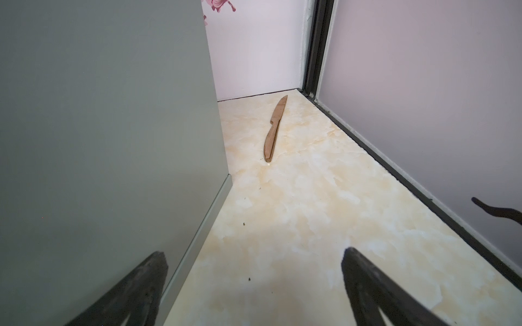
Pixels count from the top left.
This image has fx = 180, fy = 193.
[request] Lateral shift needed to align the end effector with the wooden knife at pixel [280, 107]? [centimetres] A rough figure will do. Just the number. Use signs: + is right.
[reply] +6
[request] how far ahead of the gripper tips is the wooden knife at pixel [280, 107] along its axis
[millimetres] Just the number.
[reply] 329
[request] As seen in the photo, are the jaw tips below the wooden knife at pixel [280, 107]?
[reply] yes
